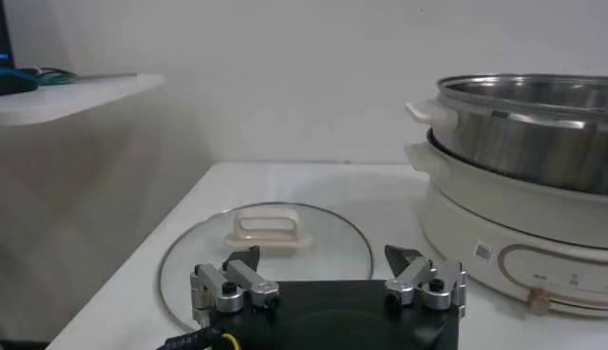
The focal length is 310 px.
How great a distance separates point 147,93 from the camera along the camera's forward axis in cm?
70.3

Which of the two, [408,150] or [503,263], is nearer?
[503,263]

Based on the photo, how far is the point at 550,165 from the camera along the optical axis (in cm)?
27.6

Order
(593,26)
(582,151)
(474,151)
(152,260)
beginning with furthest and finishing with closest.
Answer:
(593,26) > (152,260) > (474,151) > (582,151)

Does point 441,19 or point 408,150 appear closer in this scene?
point 408,150

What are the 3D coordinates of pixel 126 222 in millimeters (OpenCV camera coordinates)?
(-496, 121, 852)

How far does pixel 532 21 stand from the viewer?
0.600 metres

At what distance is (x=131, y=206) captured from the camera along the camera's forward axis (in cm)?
83.1

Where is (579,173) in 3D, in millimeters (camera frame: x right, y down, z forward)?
(235, -4, 266)

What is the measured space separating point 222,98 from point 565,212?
63.2cm

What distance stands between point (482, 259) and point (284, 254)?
9.64 inches

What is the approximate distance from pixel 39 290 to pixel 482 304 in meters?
1.244

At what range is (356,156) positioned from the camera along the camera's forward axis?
738 mm

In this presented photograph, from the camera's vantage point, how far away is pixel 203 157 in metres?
0.762

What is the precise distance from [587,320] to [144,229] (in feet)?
2.999

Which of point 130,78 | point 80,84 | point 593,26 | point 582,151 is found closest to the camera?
point 582,151

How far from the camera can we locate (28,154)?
0.780 m

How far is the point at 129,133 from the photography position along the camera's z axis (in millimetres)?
746

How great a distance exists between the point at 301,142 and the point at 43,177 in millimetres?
684

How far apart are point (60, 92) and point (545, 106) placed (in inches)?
21.94

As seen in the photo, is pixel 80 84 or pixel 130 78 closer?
pixel 80 84

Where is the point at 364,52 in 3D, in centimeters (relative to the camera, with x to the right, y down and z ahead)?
(11.9, -25.9, 64.4)

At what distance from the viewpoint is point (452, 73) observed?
64.9 cm
